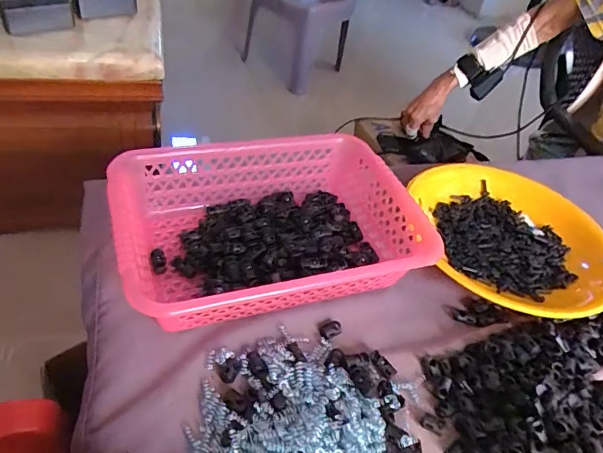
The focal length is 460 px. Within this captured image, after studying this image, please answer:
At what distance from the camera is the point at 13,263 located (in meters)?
1.19

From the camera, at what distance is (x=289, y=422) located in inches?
14.38

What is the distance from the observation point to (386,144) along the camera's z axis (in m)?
1.20

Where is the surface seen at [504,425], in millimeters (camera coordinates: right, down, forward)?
(166, 163, 395)

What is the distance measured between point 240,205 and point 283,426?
10.37 inches

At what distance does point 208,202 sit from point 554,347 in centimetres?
38.8

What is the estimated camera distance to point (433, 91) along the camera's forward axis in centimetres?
102.8

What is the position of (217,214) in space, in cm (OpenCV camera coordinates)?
(-9.8, -1.4, 52.9)

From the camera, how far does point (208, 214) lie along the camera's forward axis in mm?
532

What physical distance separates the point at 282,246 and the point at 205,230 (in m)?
0.09

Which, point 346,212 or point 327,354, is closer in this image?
point 327,354

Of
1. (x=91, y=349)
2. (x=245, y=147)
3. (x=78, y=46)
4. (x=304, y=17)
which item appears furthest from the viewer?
(x=304, y=17)

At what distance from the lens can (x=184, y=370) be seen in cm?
39.5

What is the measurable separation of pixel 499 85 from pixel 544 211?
1.661 ft

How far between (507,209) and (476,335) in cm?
22.6

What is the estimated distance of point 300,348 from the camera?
1.429 feet

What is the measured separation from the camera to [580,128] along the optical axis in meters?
1.03

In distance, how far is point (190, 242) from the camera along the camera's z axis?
49.3 cm

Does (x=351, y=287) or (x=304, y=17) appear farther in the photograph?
(x=304, y=17)

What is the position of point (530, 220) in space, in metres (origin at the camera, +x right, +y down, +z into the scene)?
(0.293, -0.008, 0.620)

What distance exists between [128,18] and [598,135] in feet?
3.15

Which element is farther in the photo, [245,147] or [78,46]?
[78,46]

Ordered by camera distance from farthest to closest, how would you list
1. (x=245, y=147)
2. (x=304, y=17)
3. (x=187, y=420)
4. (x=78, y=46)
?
(x=304, y=17) → (x=78, y=46) → (x=245, y=147) → (x=187, y=420)
